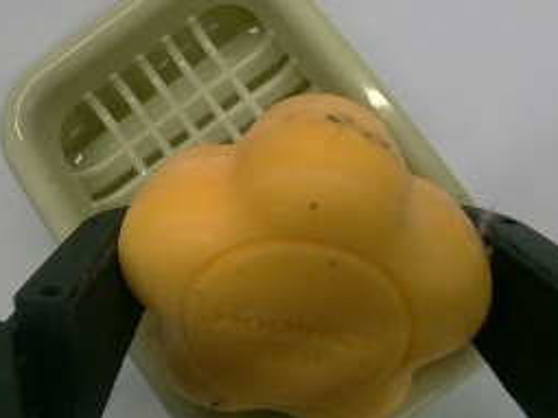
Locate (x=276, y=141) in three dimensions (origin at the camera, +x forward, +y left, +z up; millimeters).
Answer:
(67, 0, 10)

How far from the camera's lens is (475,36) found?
14.7 cm

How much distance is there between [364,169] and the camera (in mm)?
64

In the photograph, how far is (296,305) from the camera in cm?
6.8

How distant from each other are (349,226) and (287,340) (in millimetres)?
20

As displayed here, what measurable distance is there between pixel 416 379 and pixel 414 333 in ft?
0.125

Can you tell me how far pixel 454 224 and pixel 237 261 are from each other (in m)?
0.034

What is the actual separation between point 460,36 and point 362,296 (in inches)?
4.35

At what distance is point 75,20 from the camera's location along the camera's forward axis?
0.150 metres

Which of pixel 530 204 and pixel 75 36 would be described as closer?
pixel 75 36

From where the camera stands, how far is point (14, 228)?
14.4 cm

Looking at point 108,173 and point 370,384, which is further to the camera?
point 108,173

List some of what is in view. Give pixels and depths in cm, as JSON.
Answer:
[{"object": "pale green soap dish", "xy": [110, 88], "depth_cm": 12.7}, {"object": "orange flower-shaped soap", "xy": [307, 276], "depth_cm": 6.7}]

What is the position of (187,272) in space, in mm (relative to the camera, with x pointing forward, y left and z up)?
(68, 13, -9)

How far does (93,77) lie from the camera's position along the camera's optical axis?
0.401 ft

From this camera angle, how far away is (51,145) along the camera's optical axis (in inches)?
4.77

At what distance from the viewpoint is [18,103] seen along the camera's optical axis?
11.5 cm

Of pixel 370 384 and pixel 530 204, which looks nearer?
pixel 370 384
